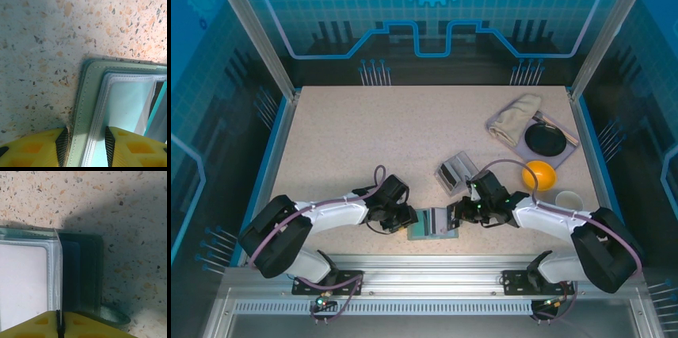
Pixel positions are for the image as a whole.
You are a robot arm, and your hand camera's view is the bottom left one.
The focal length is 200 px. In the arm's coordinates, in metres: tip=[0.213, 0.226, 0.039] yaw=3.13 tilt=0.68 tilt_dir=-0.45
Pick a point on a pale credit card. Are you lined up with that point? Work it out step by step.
Pale credit card: pixel (14, 282)
Spot straight below the gripper: (92, 298)
Gap right in the picture ≈ -0.057 m
Gap up in the picture ≈ 0.001 m
Picture right, in the arm's axes = (cos(yaw), sin(yaw)) = (cos(3.13), sin(3.13)) = (-1.000, 0.012)
Picture up, in the arm's axes = (-sin(yaw), cos(yaw)) = (-0.012, -1.000)
Move = gap right × picture right + gap up × picture up = -0.057 × (-1.000, 0.012) + 0.001 × (-0.012, -1.000) = (0.057, -0.002) m
Target = tip + move = (0.213, 0.226) + (0.057, -0.002) = (0.270, 0.224) m
Distance to move = √(0.057² + (-0.002)²) = 0.057 m
Lined up (within 0.02 m)? 0.057 ≥ 0.02, so no
